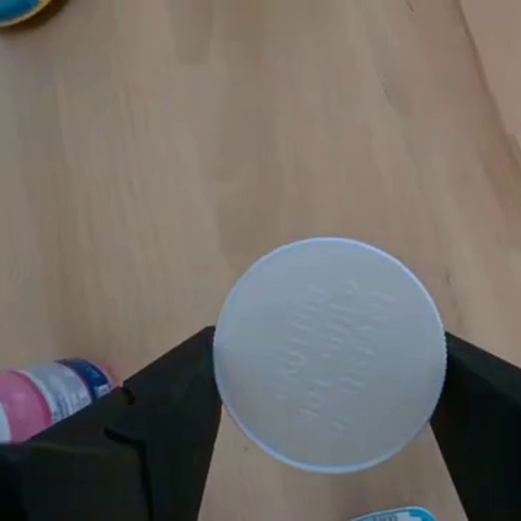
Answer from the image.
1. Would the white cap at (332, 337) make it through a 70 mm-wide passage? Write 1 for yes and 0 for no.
1
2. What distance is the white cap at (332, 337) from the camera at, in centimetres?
About 9.1 cm.
